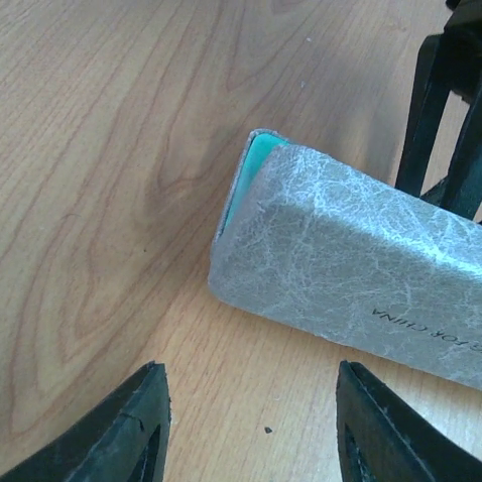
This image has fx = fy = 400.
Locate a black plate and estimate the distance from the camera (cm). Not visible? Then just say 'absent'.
absent
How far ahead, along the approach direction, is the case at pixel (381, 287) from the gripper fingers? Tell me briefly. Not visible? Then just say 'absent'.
Looks like 1.7 centimetres.
